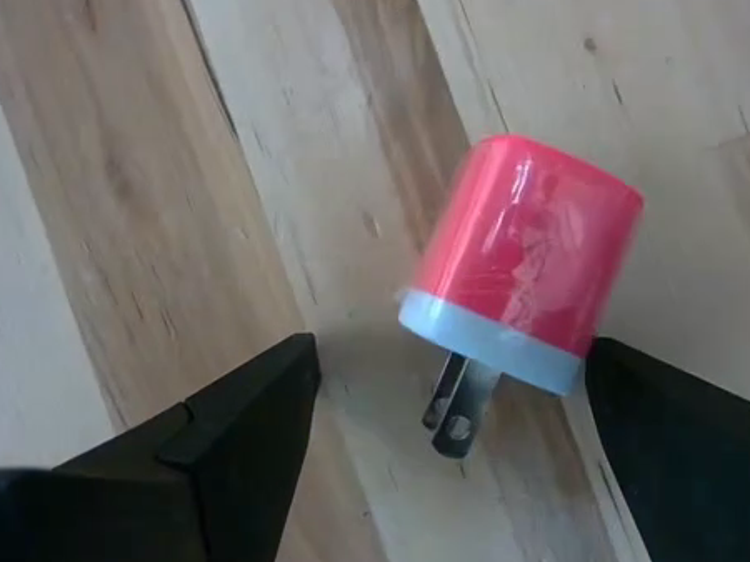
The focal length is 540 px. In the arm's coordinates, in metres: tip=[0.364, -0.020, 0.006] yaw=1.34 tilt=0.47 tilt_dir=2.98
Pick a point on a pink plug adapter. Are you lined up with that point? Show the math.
Pink plug adapter: at (520, 272)
Where the gripper would land: (451, 370)
Offset right in the image ≈ 0.007 m
Offset up in the image ≈ 0.015 m
Image right, in the arm's axes = (cos(yaw), sin(yaw)) = (cos(1.34), sin(1.34)) = (0.229, 0.973)
Image up, in the arm's axes = (-sin(yaw), cos(yaw)) = (-0.973, 0.229)
Move = offset right * image right + offset up * image up = 0.007 * (0.229, 0.973) + 0.015 * (-0.973, 0.229) = (-0.013, 0.010) m
Target = tip + move = (0.364, -0.020) + (-0.013, 0.010) = (0.351, -0.010) m
Distance to move = sqrt((-0.013)^2 + 0.010^2) = 0.016 m
Lined up (within 0.02 m)? 0.016 < 0.02, so yes
